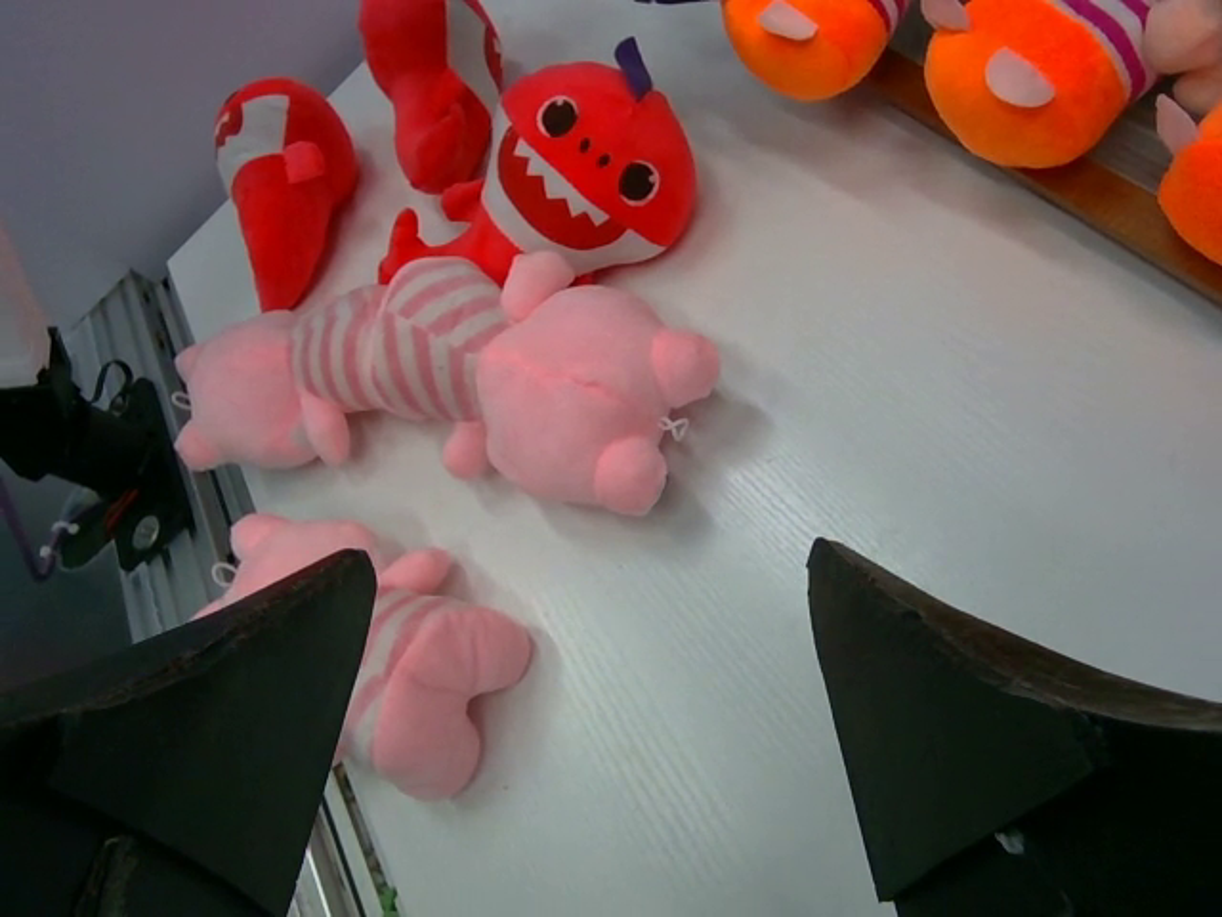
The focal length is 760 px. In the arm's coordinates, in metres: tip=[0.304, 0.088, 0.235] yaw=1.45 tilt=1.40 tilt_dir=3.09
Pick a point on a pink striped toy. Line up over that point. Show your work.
Pink striped toy: pixel (440, 650)
Spot straight below the gripper: (814, 732)
Error right in the image ~ -0.158 m
Error up in the image ~ 0.042 m
Image right, in the arm's axes = (cos(yaw), sin(yaw)) = (cos(1.45), sin(1.45)) = (0.121, 0.993)
Image up, in the arm's axes = (-sin(yaw), cos(yaw)) = (-0.993, 0.121)
Move = error right * image right + error up * image up = -0.158 * (0.121, 0.993) + 0.042 * (-0.993, 0.121) = (-0.061, -0.152) m
Target = tip + move = (0.304, 0.088) + (-0.061, -0.152) = (0.243, -0.064) m
Distance to move = sqrt((-0.061)**2 + (-0.152)**2) = 0.164 m
Lined up before moving (within 0.02 m)? 0.164 >= 0.02, so no
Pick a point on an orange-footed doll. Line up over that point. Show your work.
Orange-footed doll: pixel (1028, 77)
Spot straight below the gripper: (814, 732)
Error right in the image ~ 0.139 m
Error up in the image ~ 0.223 m
Image right, in the arm's axes = (cos(yaw), sin(yaw)) = (cos(1.45), sin(1.45)) = (0.121, 0.993)
Image up, in the arm's axes = (-sin(yaw), cos(yaw)) = (-0.993, 0.121)
Move = error right * image right + error up * image up = 0.139 * (0.121, 0.993) + 0.223 * (-0.993, 0.121) = (-0.205, 0.165) m
Target = tip + move = (0.304, 0.088) + (-0.205, 0.165) = (0.099, 0.253) m
Distance to move = sqrt((-0.205)**2 + 0.165**2) = 0.263 m
Lined up before moving (within 0.02 m)? 0.263 >= 0.02, so no
